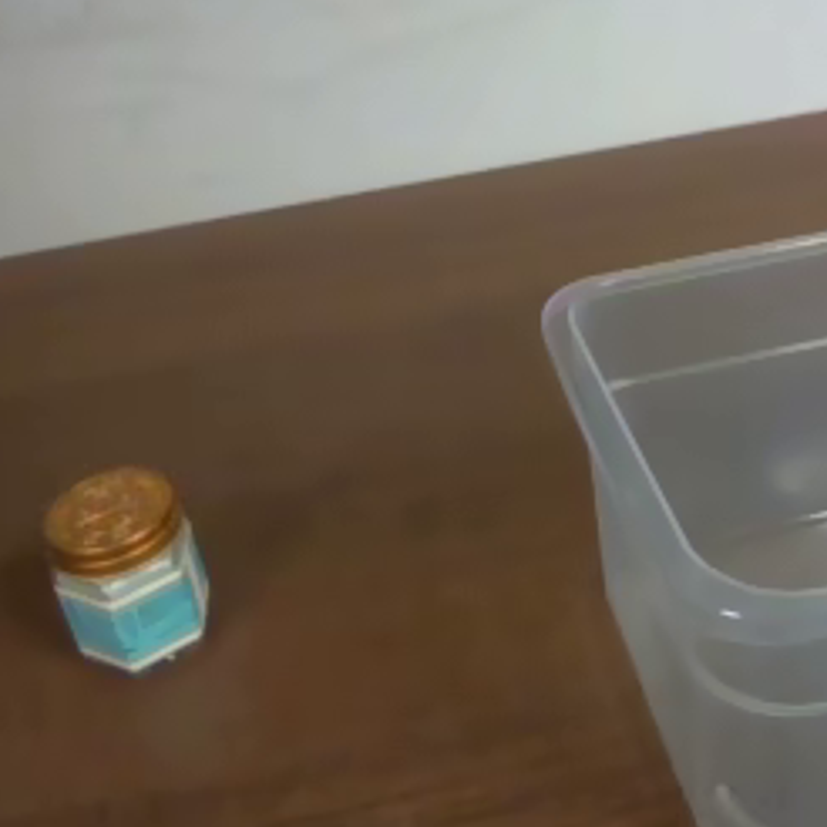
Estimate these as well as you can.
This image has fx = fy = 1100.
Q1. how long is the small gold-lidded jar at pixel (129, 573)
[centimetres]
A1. I'd guess 6.0 cm.

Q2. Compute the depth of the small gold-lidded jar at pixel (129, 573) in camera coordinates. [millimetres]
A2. It's roughly 314 mm from the lens.

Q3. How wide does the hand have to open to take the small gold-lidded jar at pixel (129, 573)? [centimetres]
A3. Around 4.1 cm across.

